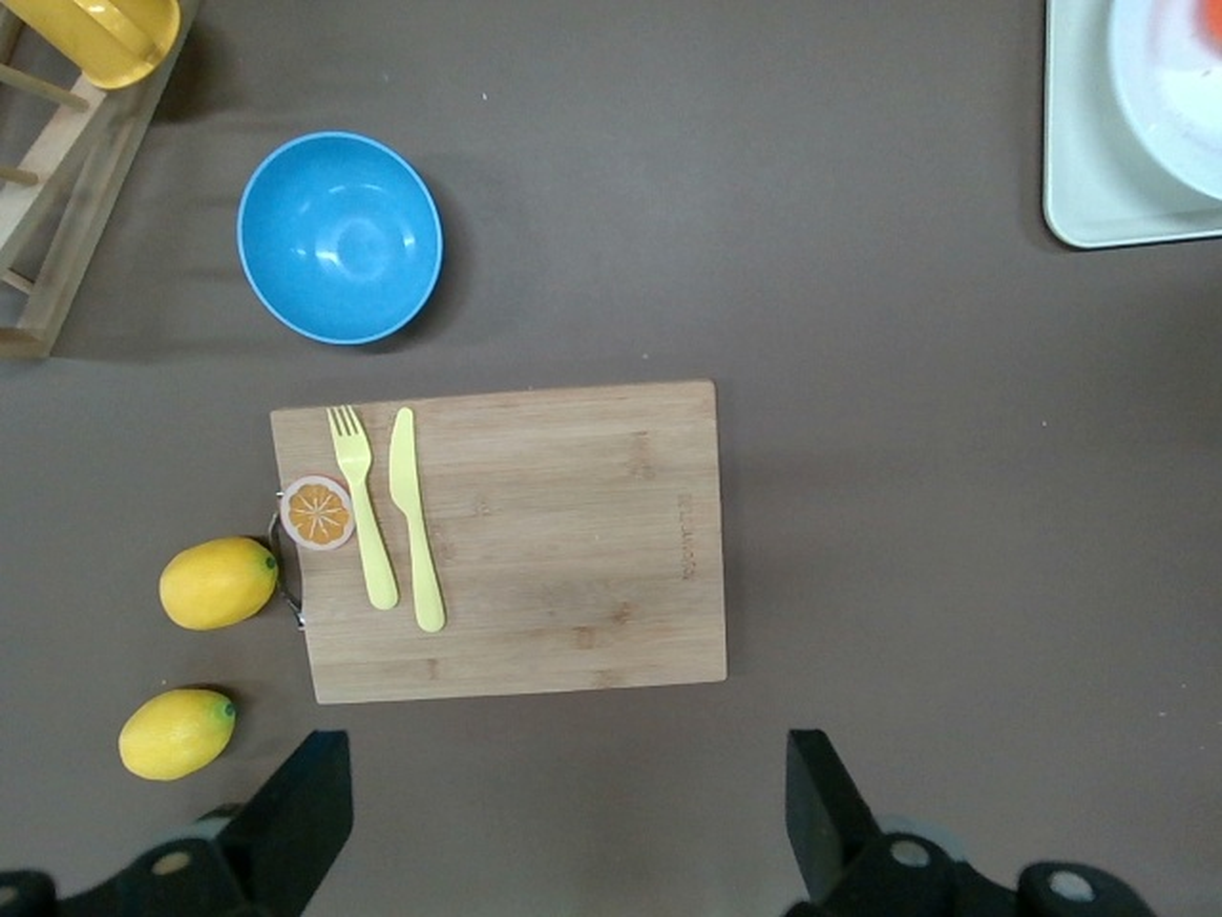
When the white plate at (x=1165, y=58) is moved to the orange at (x=316, y=505), is the motion up or down in the image?
Answer: Down.
When the orange at (x=316, y=505) is moved to the white plate at (x=1165, y=58), does it go right or left in the photo?
Answer: Right.
Would you say the orange at (x=316, y=505) is wider than 80 millimetres? Yes or no?
Answer: No.
